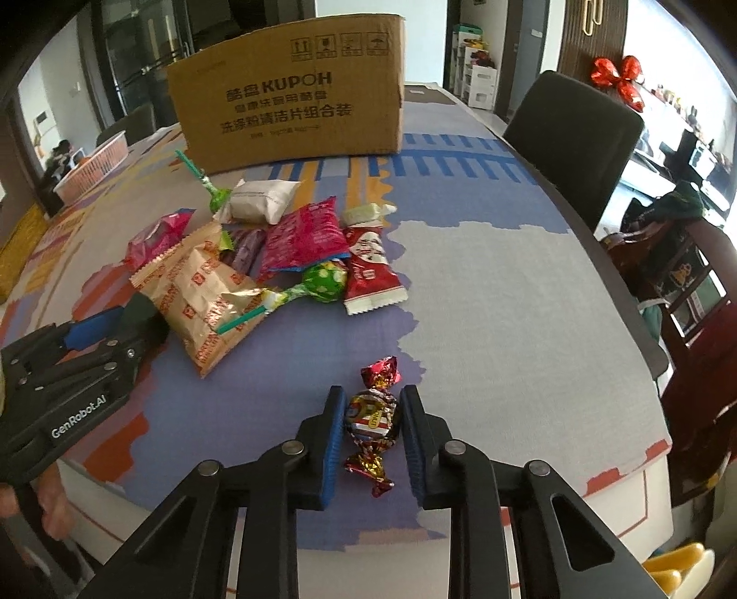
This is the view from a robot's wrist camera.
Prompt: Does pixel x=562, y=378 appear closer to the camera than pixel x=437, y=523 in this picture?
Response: No.

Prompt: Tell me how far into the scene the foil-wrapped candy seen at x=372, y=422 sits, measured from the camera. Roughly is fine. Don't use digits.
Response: Ten centimetres.

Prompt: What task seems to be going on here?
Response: Wrapped sweets and snacks seem to be getting picked up and moved with the grippers.

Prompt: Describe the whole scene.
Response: A black gripper holds a shiny wrapped candy above a table with a patterned cloth, and a second gripper marked GenRobot.AI reaches in from the left. A pile of wrapped snacks and lollipops lies on the table in front of a cardboard box. Chairs and other household items can be seen around the room.

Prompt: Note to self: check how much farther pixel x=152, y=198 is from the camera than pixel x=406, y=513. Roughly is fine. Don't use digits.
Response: Sixteen centimetres.

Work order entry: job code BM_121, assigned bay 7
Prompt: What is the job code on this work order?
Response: The job code is BM_121.

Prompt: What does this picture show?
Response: It shows two black grippers at a cloth-covered table, one of them holding a wrapped candy near a pile of other sweets and snacks.

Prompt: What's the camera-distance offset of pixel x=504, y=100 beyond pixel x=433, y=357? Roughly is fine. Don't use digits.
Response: Two hundred twenty-nine centimetres.

